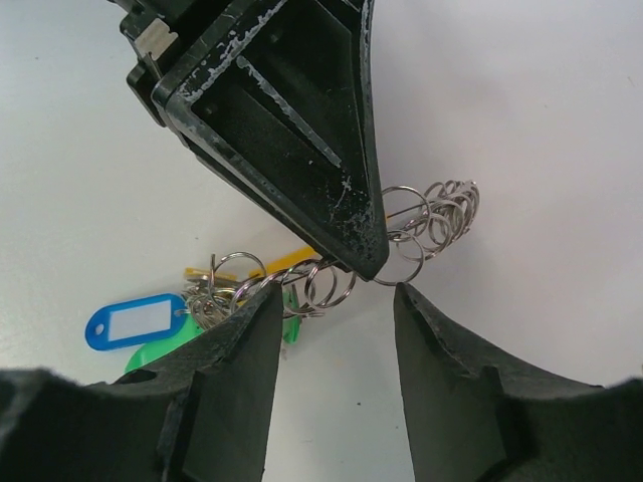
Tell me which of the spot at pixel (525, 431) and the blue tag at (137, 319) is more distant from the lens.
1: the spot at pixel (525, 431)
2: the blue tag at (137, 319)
2
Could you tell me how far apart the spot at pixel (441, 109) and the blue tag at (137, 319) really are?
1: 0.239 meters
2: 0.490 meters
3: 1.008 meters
1
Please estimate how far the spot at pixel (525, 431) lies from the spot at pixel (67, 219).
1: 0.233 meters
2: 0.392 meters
1
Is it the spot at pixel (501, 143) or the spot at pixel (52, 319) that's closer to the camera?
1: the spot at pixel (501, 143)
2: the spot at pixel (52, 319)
2
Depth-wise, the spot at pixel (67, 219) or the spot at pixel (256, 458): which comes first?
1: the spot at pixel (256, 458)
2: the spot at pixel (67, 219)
1
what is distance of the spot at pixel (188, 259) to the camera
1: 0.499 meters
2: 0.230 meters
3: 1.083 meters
2
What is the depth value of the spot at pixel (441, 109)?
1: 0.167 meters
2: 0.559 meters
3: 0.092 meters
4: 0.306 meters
4
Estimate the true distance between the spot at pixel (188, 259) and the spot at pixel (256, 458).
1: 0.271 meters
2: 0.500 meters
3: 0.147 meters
3
